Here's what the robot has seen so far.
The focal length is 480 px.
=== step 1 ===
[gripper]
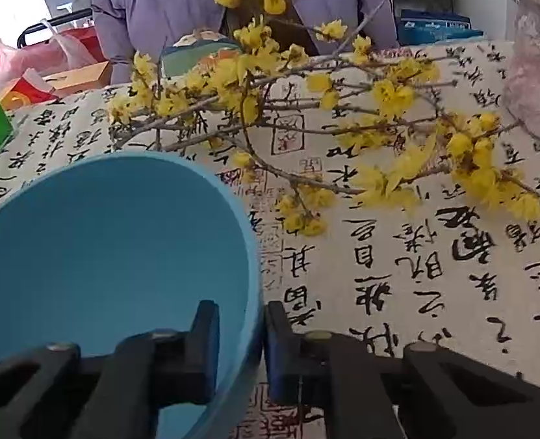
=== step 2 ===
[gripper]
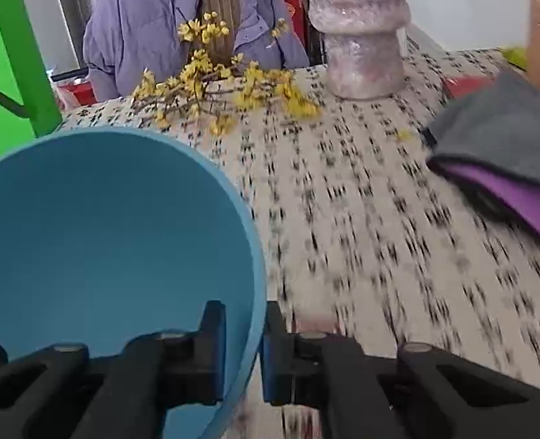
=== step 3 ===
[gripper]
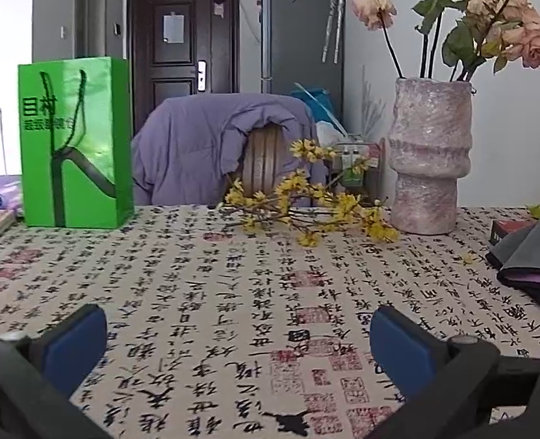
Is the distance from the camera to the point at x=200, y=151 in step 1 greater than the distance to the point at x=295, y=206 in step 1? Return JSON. {"estimate": true}
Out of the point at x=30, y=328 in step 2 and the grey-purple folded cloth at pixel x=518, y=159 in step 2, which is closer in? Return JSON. {"estimate": "point at x=30, y=328 in step 2"}
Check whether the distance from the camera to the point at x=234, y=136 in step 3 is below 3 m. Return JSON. {"estimate": true}
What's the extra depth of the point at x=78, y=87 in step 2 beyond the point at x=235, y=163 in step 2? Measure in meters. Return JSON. {"estimate_m": 1.050}
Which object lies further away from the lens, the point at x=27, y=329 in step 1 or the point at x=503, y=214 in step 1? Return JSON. {"estimate": "point at x=503, y=214 in step 1"}
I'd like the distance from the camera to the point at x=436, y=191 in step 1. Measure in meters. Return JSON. {"estimate_m": 0.276}
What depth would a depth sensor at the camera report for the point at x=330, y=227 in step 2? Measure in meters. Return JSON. {"estimate_m": 0.432}
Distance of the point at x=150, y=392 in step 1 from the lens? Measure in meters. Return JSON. {"estimate_m": 0.079}
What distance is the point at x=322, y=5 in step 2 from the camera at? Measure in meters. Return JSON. {"estimate_m": 0.587}
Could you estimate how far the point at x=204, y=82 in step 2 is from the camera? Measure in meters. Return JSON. {"estimate_m": 0.671}
